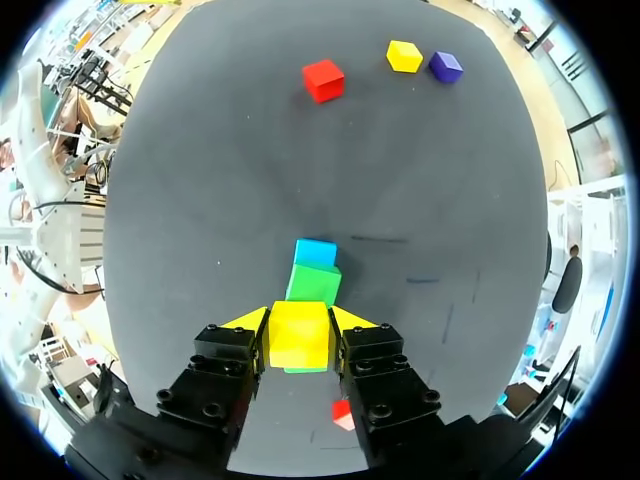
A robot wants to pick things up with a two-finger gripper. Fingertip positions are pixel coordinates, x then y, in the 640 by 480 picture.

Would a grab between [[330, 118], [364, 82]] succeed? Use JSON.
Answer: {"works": false, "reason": "slips"}

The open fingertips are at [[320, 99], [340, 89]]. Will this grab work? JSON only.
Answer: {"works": false, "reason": "too_narrow"}

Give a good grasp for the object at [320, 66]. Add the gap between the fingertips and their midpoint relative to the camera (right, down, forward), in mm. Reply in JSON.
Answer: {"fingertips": [[300, 94], [345, 78]], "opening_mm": 53, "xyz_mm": [17, -149, 176]}

